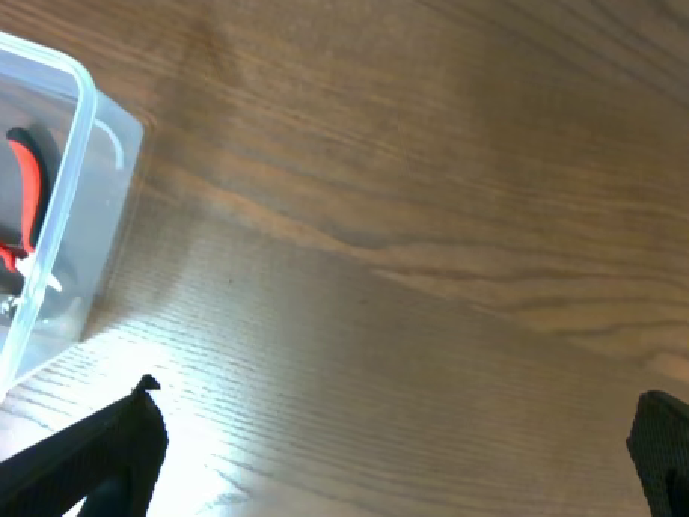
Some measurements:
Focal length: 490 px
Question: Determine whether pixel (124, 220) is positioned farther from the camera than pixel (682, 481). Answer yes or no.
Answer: yes

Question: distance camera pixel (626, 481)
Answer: 35.9cm, roughly.

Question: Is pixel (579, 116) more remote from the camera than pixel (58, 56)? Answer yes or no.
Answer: yes

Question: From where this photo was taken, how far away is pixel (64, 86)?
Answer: The camera is 33.0cm from pixel (64, 86).

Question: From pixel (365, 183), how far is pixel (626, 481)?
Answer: They're about 30.4cm apart.

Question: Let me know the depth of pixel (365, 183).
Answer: 34.5cm, roughly.

